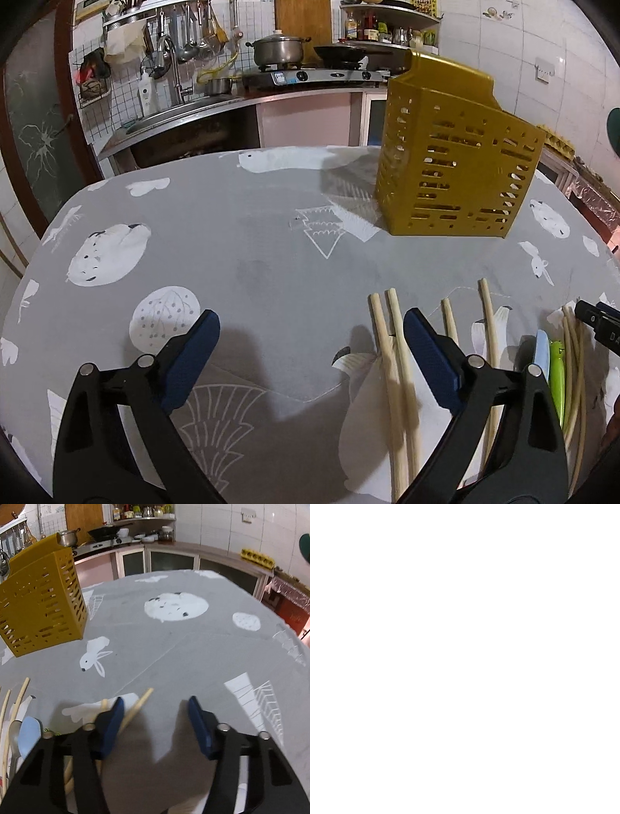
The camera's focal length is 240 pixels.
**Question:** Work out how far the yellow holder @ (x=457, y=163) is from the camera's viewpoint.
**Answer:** The distance between the lens and the yellow holder @ (x=457, y=163) is 6.1 in.

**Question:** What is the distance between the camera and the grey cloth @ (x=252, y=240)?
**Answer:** The camera depth at the grey cloth @ (x=252, y=240) is 7.8 in.

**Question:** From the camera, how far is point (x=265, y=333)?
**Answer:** Looking through the camera, point (x=265, y=333) is about 5.5 in away.

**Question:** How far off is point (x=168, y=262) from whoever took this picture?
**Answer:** In this image, the depth of point (x=168, y=262) is roughly 7.1 in.

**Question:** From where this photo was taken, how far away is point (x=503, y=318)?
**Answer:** Point (x=503, y=318) is at a depth of 5.4 in.

